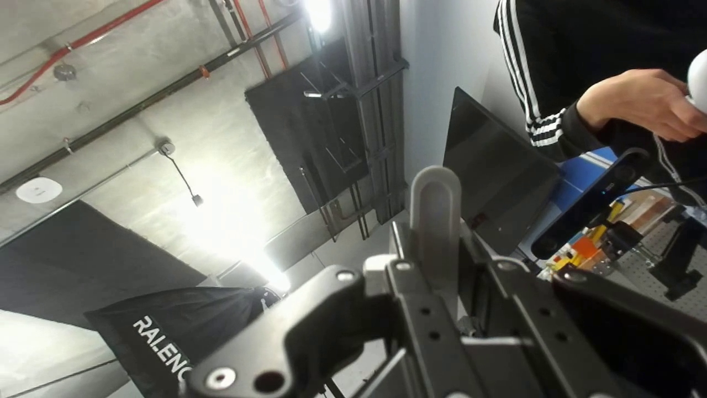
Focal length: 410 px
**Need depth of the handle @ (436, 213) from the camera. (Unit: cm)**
15 centimeters

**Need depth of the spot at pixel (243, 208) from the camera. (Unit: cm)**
448 centimeters

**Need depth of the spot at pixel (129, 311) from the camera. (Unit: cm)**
99 centimeters

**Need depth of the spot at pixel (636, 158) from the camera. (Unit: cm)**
46 centimeters

